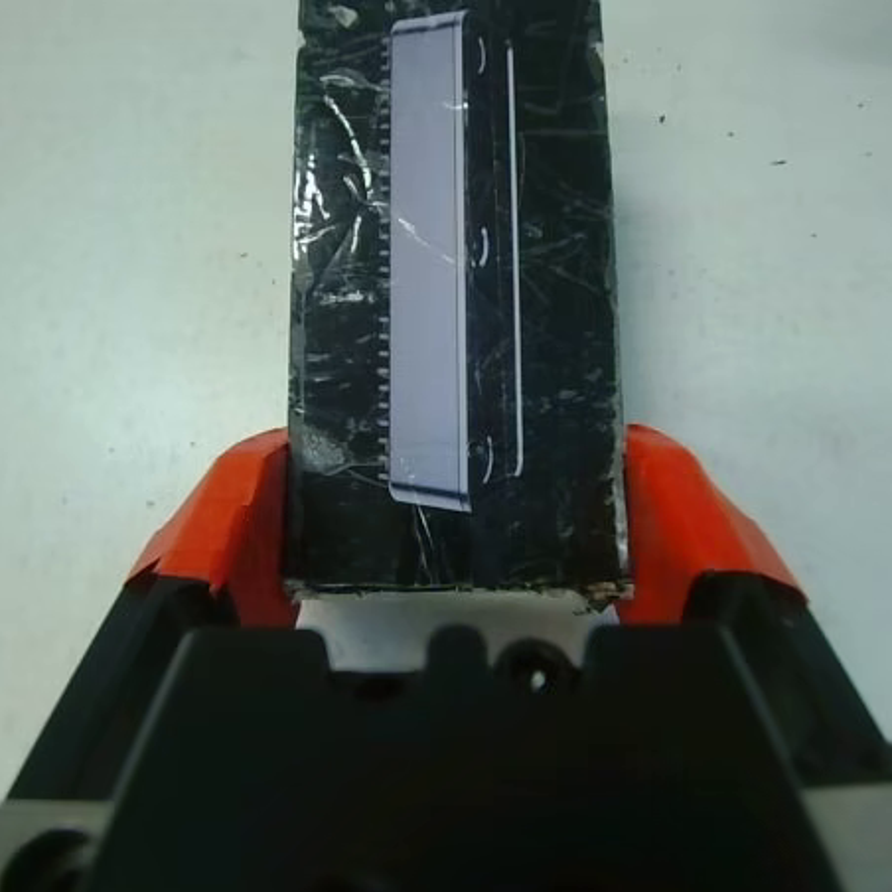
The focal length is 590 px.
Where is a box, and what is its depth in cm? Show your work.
Location: (456, 423)
Opposite edges: (292, 293), (614, 300)
Span in pixels = √((614 - 292)² + (300 - 293)²) = 322 px
True span ≈ 5.8 cm
Depth = focal length · true span / span in pixels = 590 · 5.8 / 322 = 10.6 cm
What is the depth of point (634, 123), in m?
0.150
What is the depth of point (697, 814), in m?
0.045
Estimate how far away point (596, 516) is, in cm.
10.1
